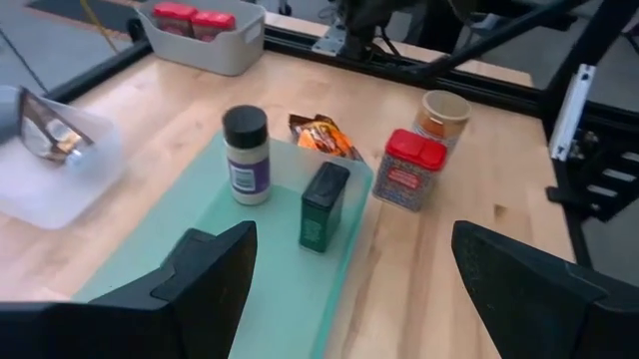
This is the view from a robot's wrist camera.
Q: Is the sign of range_to(the dark green tin block seen at <323, 203>) minus range_to(the packet seen at <323, 135>) negative or positive?
A: Negative
Q: After turning the picture upside down, would the square jar seen at <408, 171> end up nearer the top edge than the tan round jar seen at <442, 116>?
A: Yes
Q: The arm must reach the packet seen at <323, 135>, starting from the tan round jar seen at <442, 116>; which direction across the image is that, left or right?
A: Left
Q: Sweeping upward from the bottom border of the picture, would the packet seen at <323, 135> be reached after the dark green tin block seen at <323, 203>?
A: Yes
Q: If the tan round jar seen at <442, 116> were knocked straight sideways toward the closer of the photo's left and right edges, which edge would it head for, left or right?
A: Right
Q: Ranking the objects by how close they appear to the image's bottom edge, closest first, does the square jar seen at <408, 171> rank above the tan round jar seen at <442, 116>?
A: Yes
